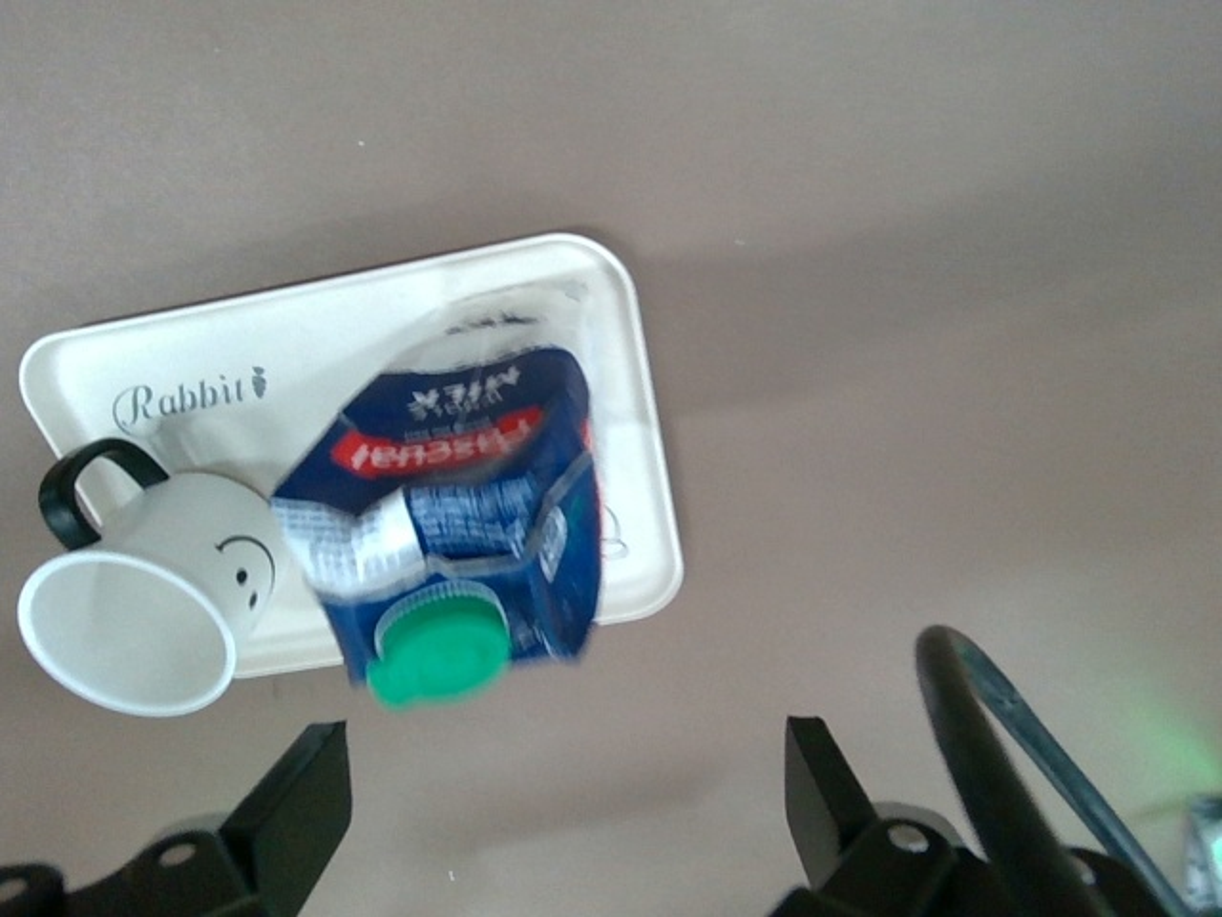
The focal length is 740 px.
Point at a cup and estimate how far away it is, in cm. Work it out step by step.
Location: (138, 619)
Opposite edges: (95, 703), (182, 475)
Apparent size = sqrt((182 - 95)**2 + (703 - 475)**2) = 244 px
True size ~ 11.5 cm
Depth = focal length * true size / apparent size = 740 * 11.5 / 244 = 34.9 cm
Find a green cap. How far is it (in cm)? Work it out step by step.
Location: (443, 639)
Opposite edges: (379, 649), (508, 635)
Apparent size = sqrt((508 - 379)**2 + (649 - 635)**2) = 130 px
True size ~ 3.2 cm
Depth = focal length * true size / apparent size = 740 * 3.2 / 130 = 18.2 cm
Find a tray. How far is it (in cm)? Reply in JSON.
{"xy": [226, 386], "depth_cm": 36.7}
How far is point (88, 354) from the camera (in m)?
0.36
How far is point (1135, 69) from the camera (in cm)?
31.3
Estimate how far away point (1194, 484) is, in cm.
41.0
